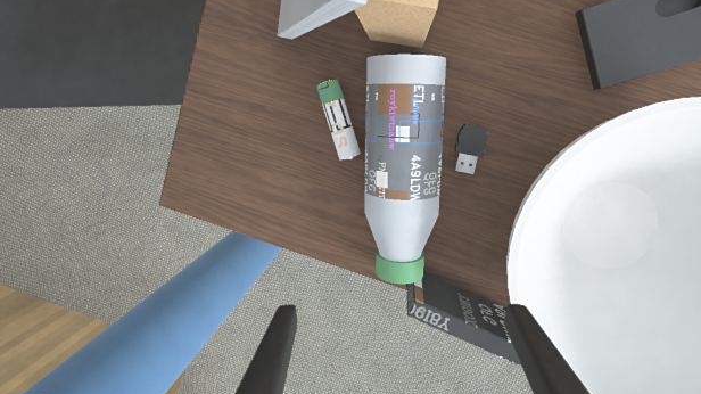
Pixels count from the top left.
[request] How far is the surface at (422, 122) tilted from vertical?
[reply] 64 degrees
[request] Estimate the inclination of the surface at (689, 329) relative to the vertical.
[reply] 37 degrees
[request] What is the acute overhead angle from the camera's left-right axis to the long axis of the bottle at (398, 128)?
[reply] 89 degrees
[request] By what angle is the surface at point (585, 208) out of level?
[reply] 0 degrees
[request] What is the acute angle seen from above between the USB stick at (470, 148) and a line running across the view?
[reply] 79 degrees
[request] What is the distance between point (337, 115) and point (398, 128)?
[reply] 50 mm
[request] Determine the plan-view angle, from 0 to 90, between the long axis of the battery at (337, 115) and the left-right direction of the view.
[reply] 72 degrees
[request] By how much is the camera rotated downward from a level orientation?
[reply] 74 degrees
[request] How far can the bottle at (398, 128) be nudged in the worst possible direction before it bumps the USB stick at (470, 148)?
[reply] 14 mm
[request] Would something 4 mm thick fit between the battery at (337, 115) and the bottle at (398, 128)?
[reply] yes
